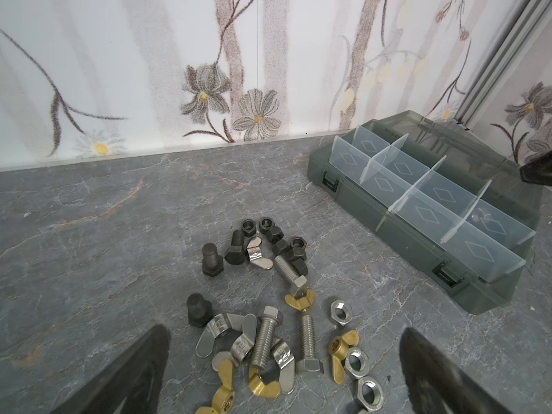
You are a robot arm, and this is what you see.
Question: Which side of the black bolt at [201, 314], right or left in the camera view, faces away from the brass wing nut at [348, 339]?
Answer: left

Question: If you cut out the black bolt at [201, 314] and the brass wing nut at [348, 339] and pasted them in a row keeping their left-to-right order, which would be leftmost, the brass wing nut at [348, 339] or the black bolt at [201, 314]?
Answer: the black bolt

